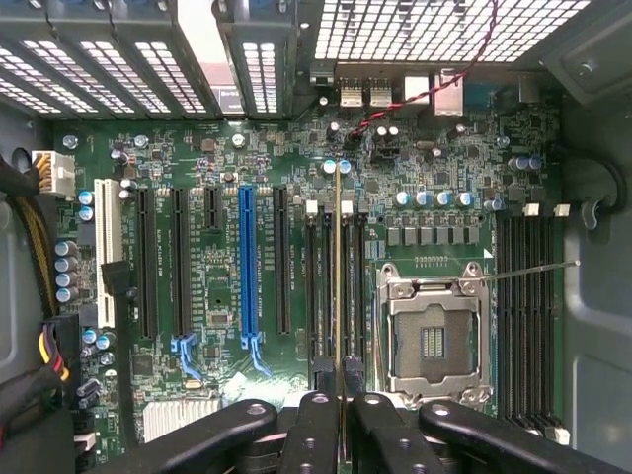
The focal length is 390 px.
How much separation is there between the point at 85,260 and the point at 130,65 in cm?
12.7

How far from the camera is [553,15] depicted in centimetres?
16.7

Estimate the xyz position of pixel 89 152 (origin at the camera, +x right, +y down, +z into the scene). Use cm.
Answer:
(-13.7, -5.4, 23.4)

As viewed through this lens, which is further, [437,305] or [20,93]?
[437,305]

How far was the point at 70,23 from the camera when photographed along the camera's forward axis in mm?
130

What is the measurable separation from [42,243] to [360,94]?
0.203 metres

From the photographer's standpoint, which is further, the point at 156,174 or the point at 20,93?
the point at 156,174

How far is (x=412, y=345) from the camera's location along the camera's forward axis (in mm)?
247

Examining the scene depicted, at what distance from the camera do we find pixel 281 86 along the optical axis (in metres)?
0.191

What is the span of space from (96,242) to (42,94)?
0.080 metres

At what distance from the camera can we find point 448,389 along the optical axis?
24.7 cm

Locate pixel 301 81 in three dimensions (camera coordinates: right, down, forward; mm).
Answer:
(-8, -94, 226)

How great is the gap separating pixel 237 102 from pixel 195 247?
9.0 centimetres

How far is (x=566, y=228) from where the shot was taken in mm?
258

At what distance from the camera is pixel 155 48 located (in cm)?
14.8

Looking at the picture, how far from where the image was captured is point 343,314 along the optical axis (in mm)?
241
